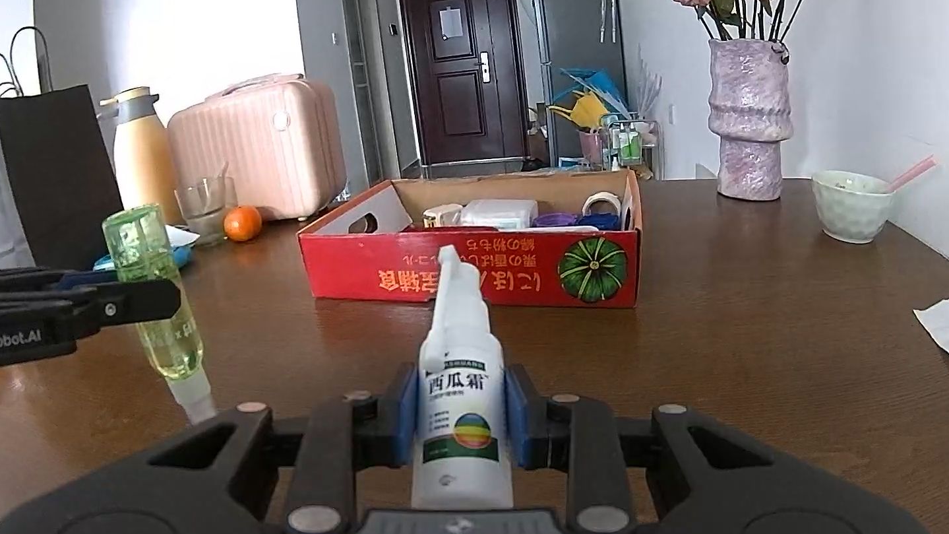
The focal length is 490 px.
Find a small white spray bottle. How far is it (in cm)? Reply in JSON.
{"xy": [461, 454], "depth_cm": 10.4}
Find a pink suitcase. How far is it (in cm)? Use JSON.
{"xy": [274, 127], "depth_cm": 74.0}
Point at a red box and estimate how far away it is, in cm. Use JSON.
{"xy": [366, 251], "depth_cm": 45.6}
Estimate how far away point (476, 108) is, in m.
4.932
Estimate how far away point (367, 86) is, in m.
4.124
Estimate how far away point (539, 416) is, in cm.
9.8
